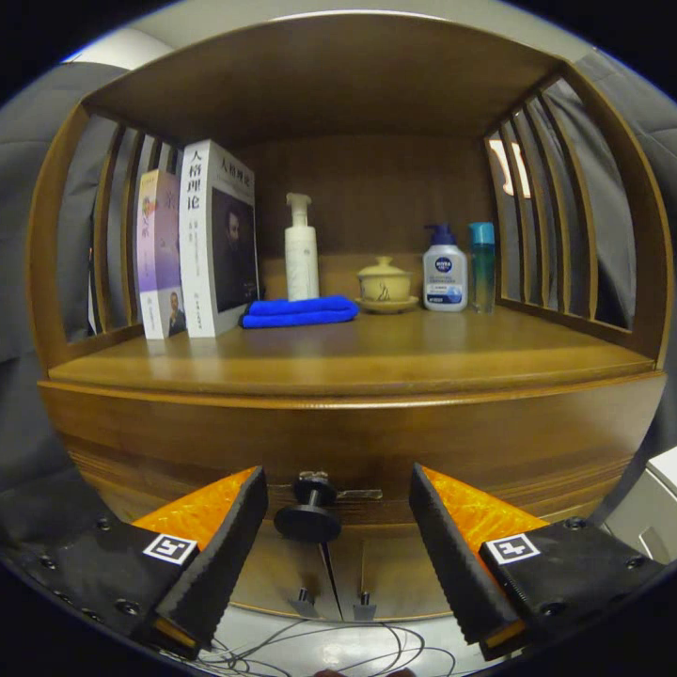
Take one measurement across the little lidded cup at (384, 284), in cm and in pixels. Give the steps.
Physical size ≈ 6.7 cm
Edges: (359, 286), (412, 283)
Size in pixels = sqrt((412 - 359)^2 + (286 - 283)^2) = 53 px
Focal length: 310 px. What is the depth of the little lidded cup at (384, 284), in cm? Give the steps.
Depth = focal length * physical size / size in pixels = 310 * 6.7 / 53 = 39.2 cm
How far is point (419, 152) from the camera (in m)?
0.408
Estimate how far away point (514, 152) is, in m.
0.298
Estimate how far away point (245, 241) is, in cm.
38.7
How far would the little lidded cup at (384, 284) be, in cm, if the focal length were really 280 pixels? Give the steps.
Depth = focal length * physical size / size in pixels = 280 * 6.7 / 53 = 35.4 cm
